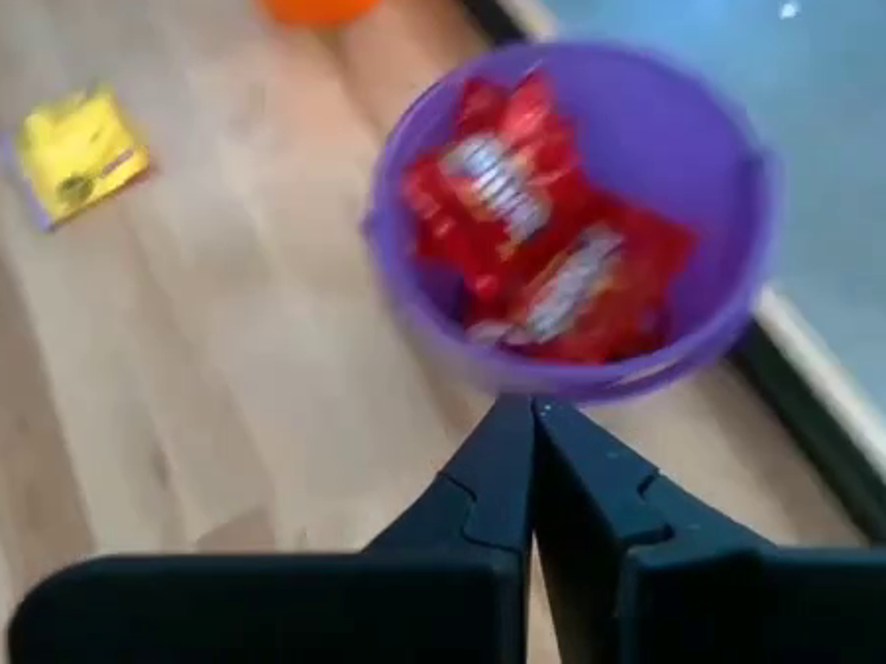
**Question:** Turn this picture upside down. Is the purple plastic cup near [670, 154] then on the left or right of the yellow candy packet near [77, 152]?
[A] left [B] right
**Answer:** A

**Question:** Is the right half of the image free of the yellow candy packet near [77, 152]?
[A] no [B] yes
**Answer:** B

